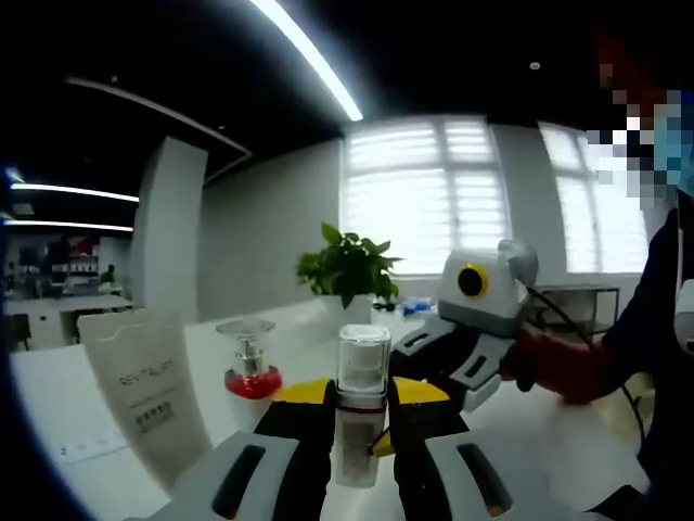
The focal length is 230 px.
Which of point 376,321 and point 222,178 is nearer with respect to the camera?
point 376,321

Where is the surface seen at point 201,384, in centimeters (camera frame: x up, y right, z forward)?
(-20.5, -29.2, 31.9)

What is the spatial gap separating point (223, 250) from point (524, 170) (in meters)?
4.011

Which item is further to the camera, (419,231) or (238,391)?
(419,231)

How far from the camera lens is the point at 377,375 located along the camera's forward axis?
10.7 centimetres

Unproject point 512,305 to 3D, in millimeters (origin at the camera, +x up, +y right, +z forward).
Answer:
(-23, 117, 145)

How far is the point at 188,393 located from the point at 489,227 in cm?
238.6

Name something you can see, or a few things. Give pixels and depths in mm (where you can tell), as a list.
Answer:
- white table [65, 408]
- red-collared bottle [248, 364]: 136 mm

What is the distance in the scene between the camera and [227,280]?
9.782 feet

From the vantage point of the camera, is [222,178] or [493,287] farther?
[222,178]

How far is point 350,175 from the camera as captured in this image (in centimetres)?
243.1

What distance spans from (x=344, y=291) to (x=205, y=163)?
2784 mm

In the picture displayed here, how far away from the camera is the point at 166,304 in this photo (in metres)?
1.812

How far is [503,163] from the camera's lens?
1.845 m

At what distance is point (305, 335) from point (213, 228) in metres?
3.365

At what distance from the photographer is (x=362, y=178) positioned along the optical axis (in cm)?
238.3

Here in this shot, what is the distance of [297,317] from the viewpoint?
103.5 centimetres

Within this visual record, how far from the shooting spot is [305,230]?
2.557 m
